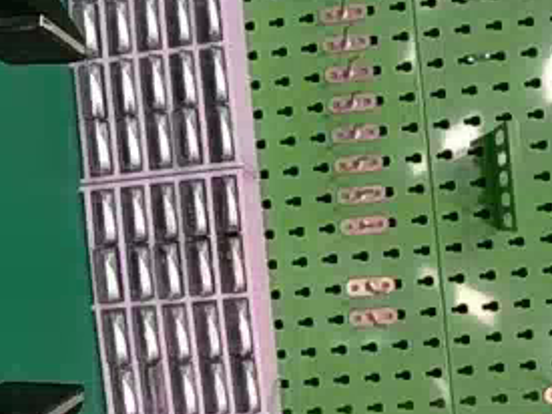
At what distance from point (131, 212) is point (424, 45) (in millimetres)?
523

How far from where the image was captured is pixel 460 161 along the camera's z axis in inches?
27.05

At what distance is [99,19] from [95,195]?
9.44 inches

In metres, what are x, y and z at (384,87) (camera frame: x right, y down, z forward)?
(0.177, -0.195, 0.706)

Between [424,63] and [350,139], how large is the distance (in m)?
0.172

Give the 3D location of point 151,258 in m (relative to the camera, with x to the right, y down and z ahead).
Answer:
(-0.165, 0.069, 0.583)

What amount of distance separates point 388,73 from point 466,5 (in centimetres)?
16.6

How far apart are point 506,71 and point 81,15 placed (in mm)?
638

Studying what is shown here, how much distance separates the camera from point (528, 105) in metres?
0.677

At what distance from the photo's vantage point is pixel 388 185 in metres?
0.698

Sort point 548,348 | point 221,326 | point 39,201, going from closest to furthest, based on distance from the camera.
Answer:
point 39,201 → point 221,326 → point 548,348

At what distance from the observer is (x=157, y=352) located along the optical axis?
1.899ft

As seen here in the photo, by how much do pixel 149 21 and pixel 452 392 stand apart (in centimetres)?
71.6

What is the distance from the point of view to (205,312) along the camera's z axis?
0.576 m

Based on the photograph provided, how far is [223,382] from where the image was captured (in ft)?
1.864

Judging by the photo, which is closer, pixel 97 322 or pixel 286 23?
pixel 97 322

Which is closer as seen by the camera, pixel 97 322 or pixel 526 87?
pixel 97 322

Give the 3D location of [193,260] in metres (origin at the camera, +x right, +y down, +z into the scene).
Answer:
(-0.108, 0.071, 0.577)

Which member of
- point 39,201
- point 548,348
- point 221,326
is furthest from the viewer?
point 548,348

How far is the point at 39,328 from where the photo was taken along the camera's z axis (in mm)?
494

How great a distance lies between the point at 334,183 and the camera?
70.9 cm

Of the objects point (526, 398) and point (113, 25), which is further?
point (526, 398)

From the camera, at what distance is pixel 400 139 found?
2.296 ft
